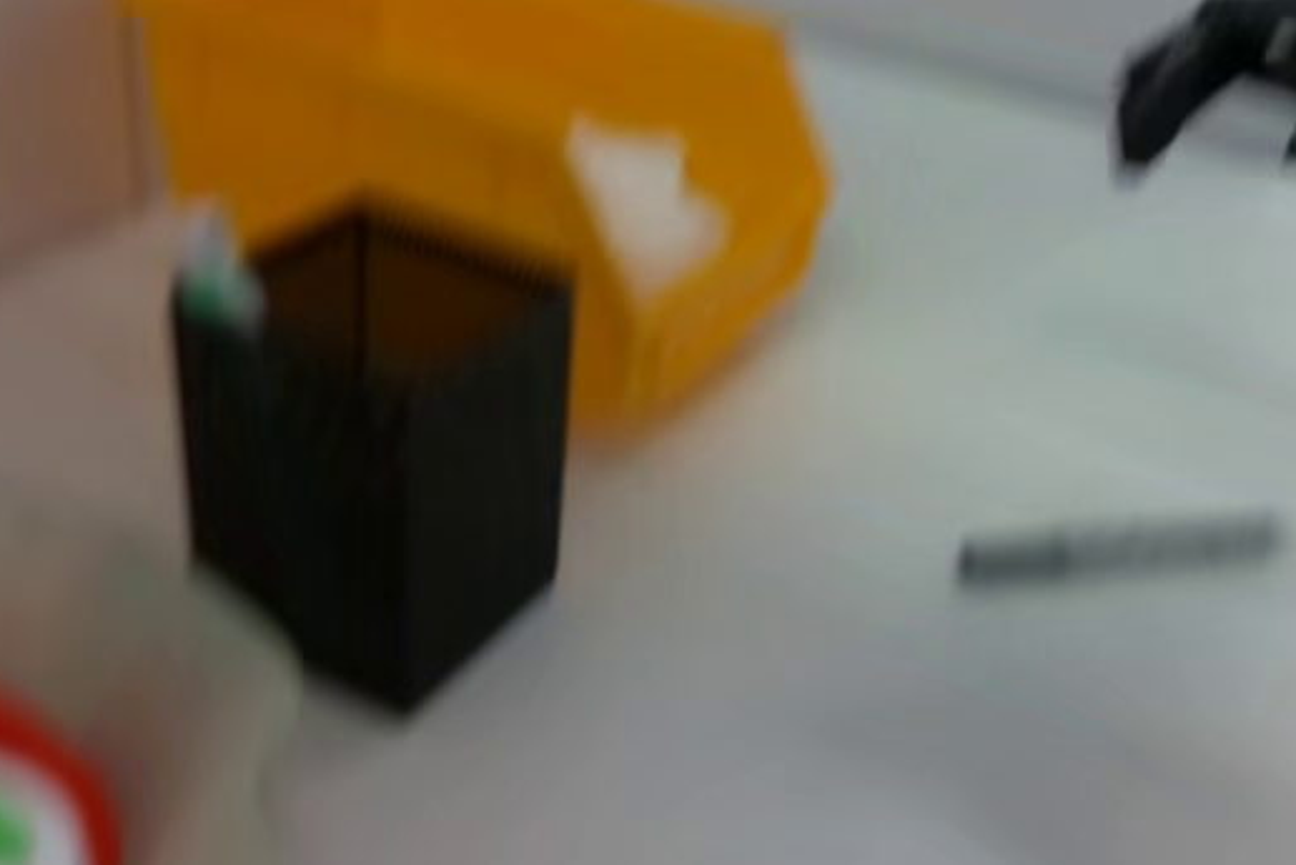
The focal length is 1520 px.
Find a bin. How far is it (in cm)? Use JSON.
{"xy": [515, 41], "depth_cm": 61.1}
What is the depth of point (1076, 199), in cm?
75.2
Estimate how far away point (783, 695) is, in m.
0.427
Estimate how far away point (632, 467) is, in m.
0.512
